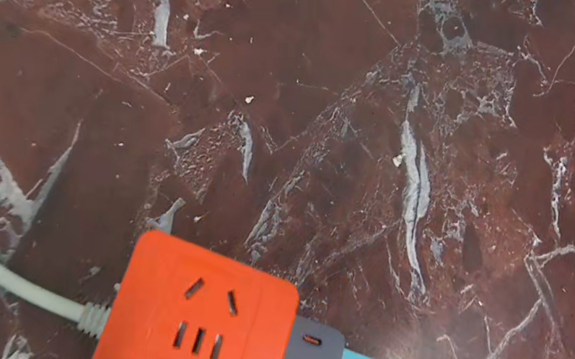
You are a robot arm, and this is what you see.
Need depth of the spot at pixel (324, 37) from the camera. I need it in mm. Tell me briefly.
The spot at pixel (324, 37) appears at a camera distance of 318 millimeters.

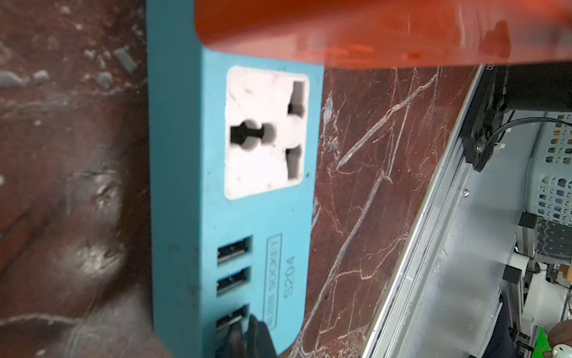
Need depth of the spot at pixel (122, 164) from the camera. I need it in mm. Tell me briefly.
The spot at pixel (122, 164) appears at a camera distance of 89 millimeters.

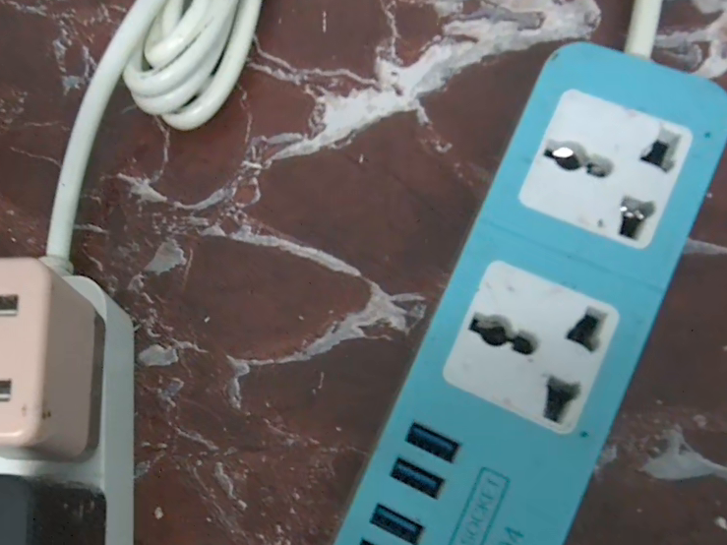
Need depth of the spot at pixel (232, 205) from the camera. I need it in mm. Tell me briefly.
The spot at pixel (232, 205) appears at a camera distance of 227 millimeters.

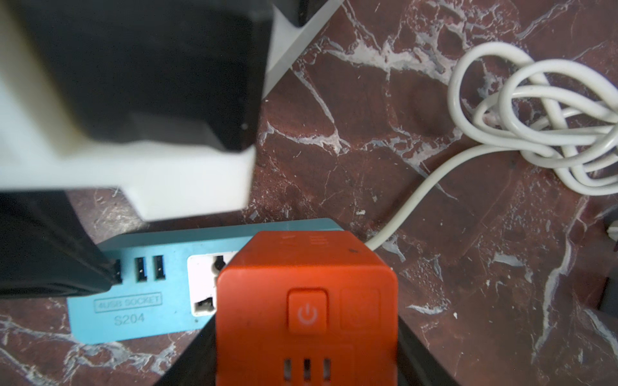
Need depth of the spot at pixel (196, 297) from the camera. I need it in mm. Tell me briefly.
The spot at pixel (196, 297) appears at a camera distance of 125 millimeters.

